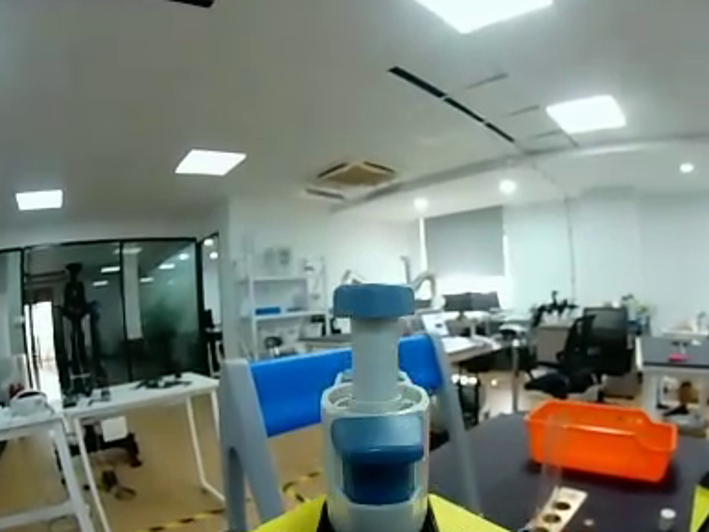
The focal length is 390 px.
Operator: Please verify whether the lens is less than 3 m from the spot at (575, 391). Return a boolean.
Robot: True
Operator: I'd like the distance from the camera to the spot at (98, 269). Roughly is fine.
Robot: The image puts the spot at (98, 269) at a depth of 4.9 m.
Operator: What's the distance from my viewpoint to the spot at (244, 258)? Roughly is fine.
Robot: From the viewpoint of this photo, the spot at (244, 258) is 5.0 m away.
Operator: From where this photo was taken, how far away is the spot at (584, 481)? Roughly is fine.
Robot: The image puts the spot at (584, 481) at a depth of 0.5 m.
Operator: Checking: how far is the spot at (111, 266) from my camera right now? Roughly is fine.
Robot: The spot at (111, 266) appears at a camera distance of 5.0 m.
Operator: How far would I have to move to get from the spot at (584, 481) to the spot at (98, 269) in a straight line? Roughly is fine.
Robot: The distance separating the spot at (584, 481) and the spot at (98, 269) is roughly 6.0 m.
